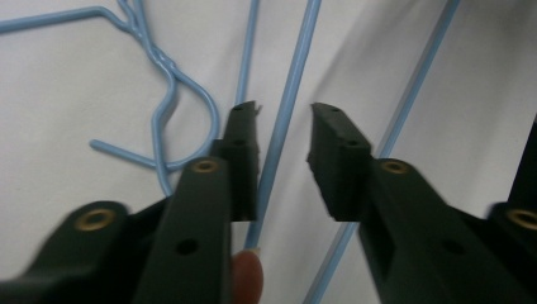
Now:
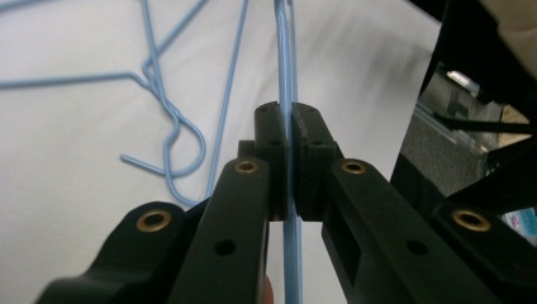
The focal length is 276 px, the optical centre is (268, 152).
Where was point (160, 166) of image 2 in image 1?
[148, 154]
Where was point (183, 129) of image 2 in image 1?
[182, 92]
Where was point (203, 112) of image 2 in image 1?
[212, 61]
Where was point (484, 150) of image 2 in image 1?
out of view
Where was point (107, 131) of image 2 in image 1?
[69, 103]
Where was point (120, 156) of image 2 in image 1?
[92, 143]
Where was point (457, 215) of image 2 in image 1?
on the gripper
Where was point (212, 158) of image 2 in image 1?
hidden
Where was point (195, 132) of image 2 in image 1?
[201, 95]
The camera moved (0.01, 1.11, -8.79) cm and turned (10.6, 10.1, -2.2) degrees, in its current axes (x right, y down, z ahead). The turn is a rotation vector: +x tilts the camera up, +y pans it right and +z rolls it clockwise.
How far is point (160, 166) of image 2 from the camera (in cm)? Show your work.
Match in image 1: (148, 154)
Lens distortion: small
With the camera's turn undone = (148, 154) rotated by (-10.6, -10.1, 2.2) degrees = (81, 202)
Shift in x = 81 - 160 = -79 px
Pixels from centre = 81 - 268 = -187 px
Depth = (focal length * move right - pixels from centre * move ahead) / shift = (276 * 0.01 - (-187) * (-8.79)) / (-79) = (2.76 - 1643.73) / (-79) = -1640.97 / (-79) = 20.8 cm
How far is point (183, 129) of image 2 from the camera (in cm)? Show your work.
Match in image 1: (182, 92)
Lens distortion: small
With the camera's turn undone = (182, 92) rotated by (-10.6, -10.1, 2.2) degrees = (129, 137)
Shift in x = 129 - 183 = -54 px
Pixels from centre = 129 - 268 = -139 px
Depth = (focal length * move right - pixels from centre * move ahead) / shift = (276 * 0.01 - (-139) * (-8.79)) / (-54) = (2.76 - 1221.81) / (-54) = -1219.05 / (-54) = 22.6 cm
